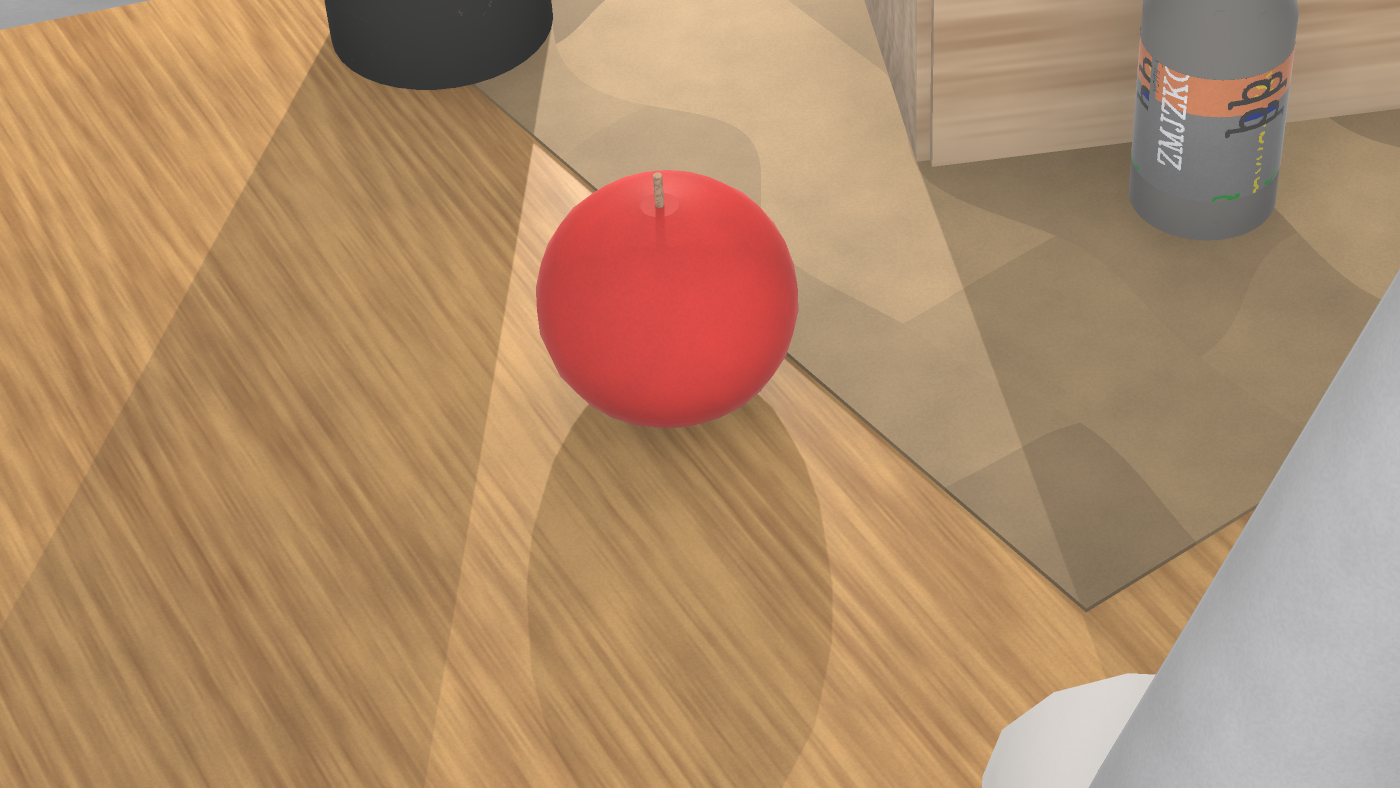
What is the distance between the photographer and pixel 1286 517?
0.420 meters

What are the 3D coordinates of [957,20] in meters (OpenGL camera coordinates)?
(0.077, 0.112, -0.795)

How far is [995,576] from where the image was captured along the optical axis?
703mm

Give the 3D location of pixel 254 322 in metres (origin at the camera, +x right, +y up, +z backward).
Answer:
(-0.134, 0.021, -0.795)

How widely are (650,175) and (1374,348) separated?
35.7 centimetres

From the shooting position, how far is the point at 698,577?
0.709 m

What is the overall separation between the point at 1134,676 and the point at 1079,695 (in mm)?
11

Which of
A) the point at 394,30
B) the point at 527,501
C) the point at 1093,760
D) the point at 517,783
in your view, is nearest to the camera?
the point at 1093,760

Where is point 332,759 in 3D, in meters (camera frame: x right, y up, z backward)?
(-0.093, -0.092, -0.669)

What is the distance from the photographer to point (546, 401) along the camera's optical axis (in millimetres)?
763

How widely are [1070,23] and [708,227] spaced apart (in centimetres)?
15.6

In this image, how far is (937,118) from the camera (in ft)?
2.687

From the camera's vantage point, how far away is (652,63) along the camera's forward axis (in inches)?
34.64

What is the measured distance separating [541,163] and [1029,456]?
202mm

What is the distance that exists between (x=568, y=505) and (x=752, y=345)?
0.069m

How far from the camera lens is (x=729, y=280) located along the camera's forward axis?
710 mm

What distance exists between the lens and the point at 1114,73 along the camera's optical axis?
81.6 cm

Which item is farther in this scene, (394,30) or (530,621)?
(394,30)

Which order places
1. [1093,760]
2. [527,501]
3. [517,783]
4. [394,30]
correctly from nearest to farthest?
[1093,760]
[517,783]
[527,501]
[394,30]

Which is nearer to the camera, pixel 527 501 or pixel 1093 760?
pixel 1093 760

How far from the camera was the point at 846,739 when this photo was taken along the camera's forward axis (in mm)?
665

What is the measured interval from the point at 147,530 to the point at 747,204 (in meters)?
0.189

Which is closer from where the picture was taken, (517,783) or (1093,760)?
(1093,760)
